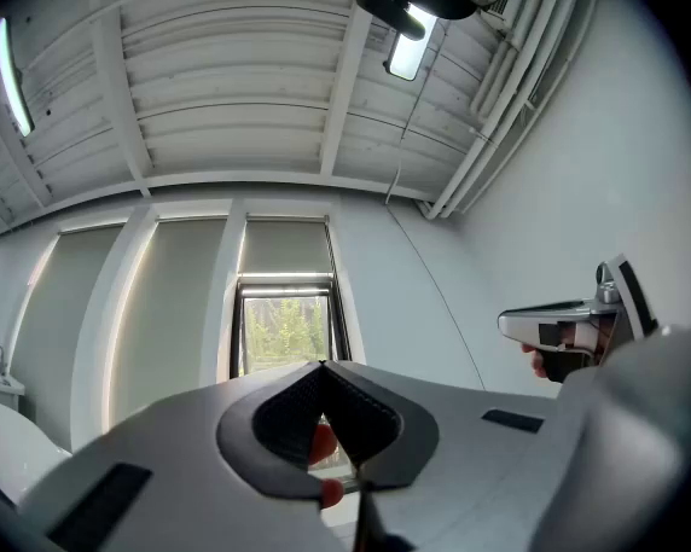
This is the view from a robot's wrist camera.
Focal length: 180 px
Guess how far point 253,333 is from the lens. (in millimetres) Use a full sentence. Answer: The distance between the lens and point 253,333 is 1232 millimetres.
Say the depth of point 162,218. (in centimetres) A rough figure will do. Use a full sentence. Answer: From the lens, point 162,218 is about 114 centimetres away.
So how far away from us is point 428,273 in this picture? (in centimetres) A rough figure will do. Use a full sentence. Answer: The distance between the lens and point 428,273 is 141 centimetres.
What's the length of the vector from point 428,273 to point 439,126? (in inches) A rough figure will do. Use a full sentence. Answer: From point 428,273 to point 439,126 it is 54 inches.
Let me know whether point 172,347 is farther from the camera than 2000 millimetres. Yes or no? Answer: No.
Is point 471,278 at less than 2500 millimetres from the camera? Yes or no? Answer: Yes.
